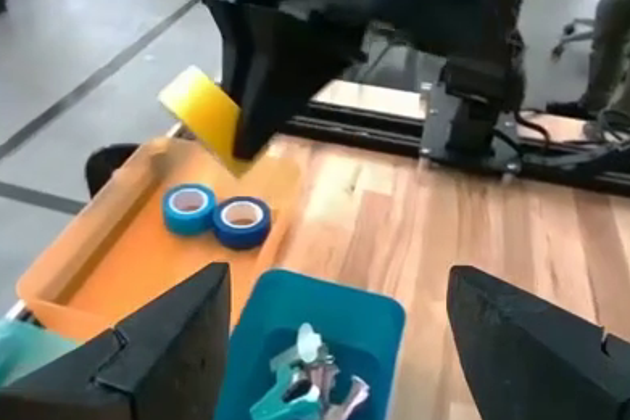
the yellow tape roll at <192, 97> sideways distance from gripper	Left: 0.060 meters
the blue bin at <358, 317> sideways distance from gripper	Right: 0.044 meters
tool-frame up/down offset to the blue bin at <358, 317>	Down: 0.190 meters
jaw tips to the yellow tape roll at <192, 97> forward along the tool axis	0.160 meters
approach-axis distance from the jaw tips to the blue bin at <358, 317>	0.299 meters
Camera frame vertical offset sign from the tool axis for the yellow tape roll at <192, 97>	Up
